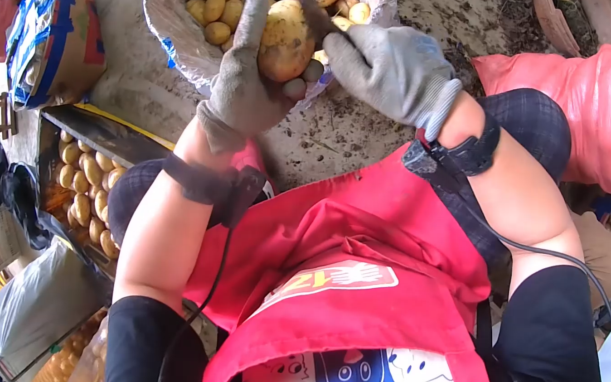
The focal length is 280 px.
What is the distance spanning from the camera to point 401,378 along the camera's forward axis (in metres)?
0.174

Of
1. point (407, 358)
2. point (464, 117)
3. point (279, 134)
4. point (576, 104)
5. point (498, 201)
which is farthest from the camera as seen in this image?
point (279, 134)

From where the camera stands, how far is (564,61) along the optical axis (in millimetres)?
376

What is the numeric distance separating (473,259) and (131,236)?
435 mm

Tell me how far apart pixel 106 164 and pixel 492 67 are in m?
1.023

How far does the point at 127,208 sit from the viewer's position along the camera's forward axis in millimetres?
291

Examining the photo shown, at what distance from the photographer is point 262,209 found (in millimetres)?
430

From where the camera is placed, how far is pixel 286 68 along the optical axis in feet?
0.751

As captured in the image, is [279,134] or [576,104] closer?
[576,104]

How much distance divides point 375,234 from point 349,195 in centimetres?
10.0

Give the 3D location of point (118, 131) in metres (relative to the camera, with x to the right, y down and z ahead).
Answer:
(-0.526, -0.158, 0.640)

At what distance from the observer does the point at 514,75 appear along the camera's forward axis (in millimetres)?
481

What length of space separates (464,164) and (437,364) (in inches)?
6.89

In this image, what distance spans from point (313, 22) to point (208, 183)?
181 millimetres

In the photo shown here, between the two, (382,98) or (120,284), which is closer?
(382,98)

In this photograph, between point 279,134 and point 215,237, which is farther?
point 279,134

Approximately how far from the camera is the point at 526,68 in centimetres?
46.0

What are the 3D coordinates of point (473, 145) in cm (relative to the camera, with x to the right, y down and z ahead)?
(14.6, -3.9, 20.8)

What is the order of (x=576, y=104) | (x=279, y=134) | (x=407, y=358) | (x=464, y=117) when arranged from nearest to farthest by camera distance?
(x=407, y=358) < (x=464, y=117) < (x=576, y=104) < (x=279, y=134)

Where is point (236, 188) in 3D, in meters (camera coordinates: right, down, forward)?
(-0.072, -0.003, 0.287)

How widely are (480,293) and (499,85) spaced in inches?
19.36

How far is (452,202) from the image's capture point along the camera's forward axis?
0.336 m

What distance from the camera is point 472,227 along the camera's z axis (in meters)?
0.319
